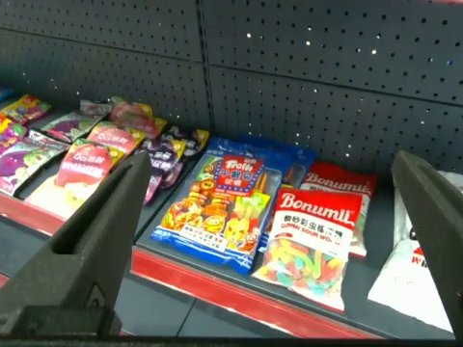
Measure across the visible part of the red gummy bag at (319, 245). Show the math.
Actual span ≈ 11.6 cm
Edge pixels: (268, 233), (349, 252)
Span in the image = √((349 − 268)² + (252 − 233)²) = 83 px
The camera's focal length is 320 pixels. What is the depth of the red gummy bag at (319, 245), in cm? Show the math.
Distance = focal length × actual span ÷ span in the image = 320 × 11.6 ÷ 83 = 44.7 cm
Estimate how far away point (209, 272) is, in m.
0.45
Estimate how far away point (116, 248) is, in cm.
9.4
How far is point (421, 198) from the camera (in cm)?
10.6
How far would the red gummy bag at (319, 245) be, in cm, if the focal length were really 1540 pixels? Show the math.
Distance = focal length × actual span ÷ span in the image = 1540 × 11.6 ÷ 83 = 215.2 cm
